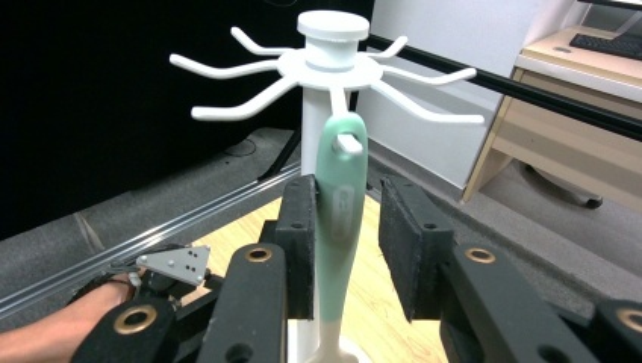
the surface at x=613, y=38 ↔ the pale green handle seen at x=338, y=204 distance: 1.68 metres
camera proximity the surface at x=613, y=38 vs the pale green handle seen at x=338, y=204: the pale green handle seen at x=338, y=204
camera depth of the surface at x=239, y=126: 1.62 metres
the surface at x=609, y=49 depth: 1.14 metres
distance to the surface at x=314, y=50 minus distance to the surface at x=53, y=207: -1.08 metres
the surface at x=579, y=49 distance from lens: 1.18 metres
